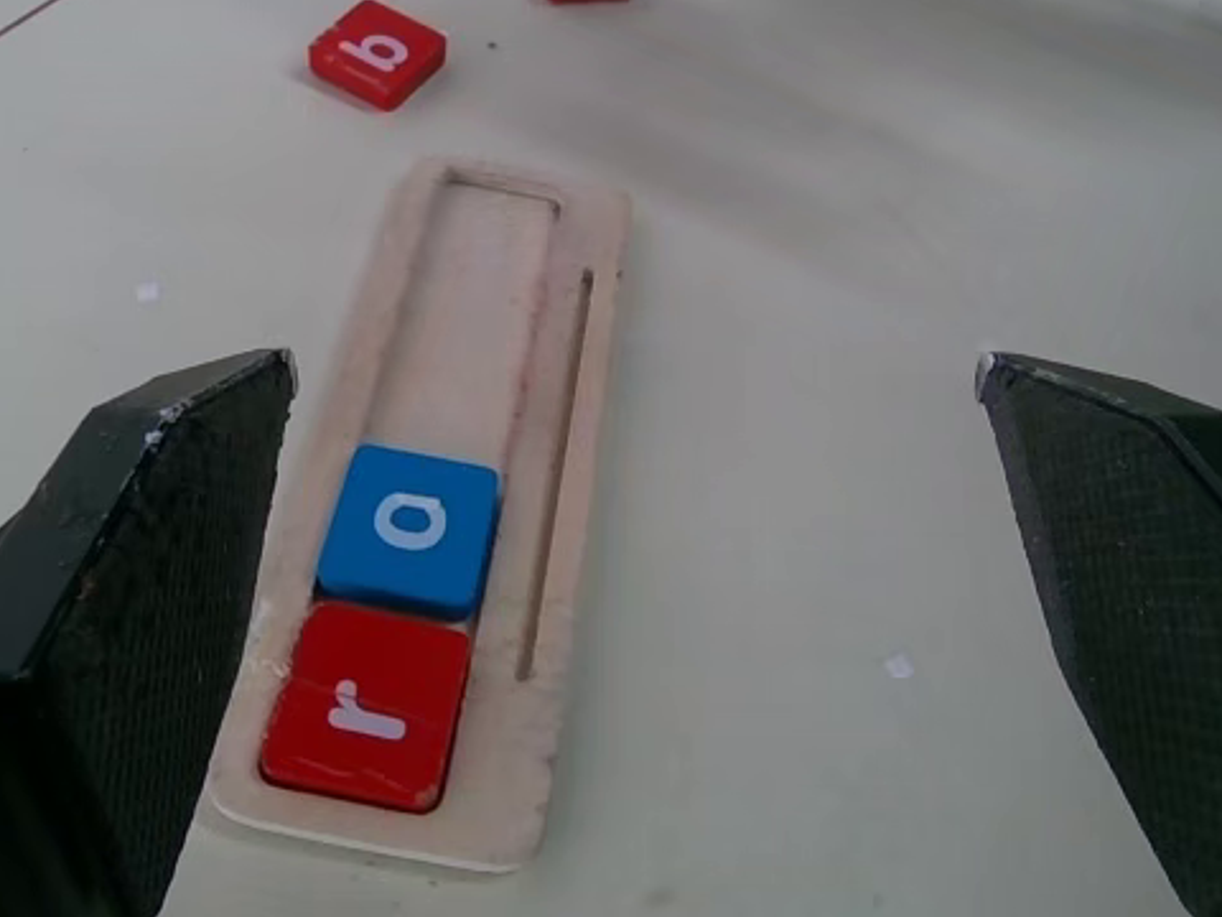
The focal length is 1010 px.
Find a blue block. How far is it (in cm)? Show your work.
Position in the image: (413, 515)
Edge pixels: (333, 516), (491, 547)
Span in pixels = sqrt((491 - 333)^2 + (547 - 516)^2) = 161 px
True span ≈ 3.1 cm
Depth = focal length * true span / span in pixels = 1010 * 3.1 / 161 = 19.4 cm
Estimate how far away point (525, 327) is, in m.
0.231
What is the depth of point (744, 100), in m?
0.303
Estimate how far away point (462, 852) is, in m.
0.158
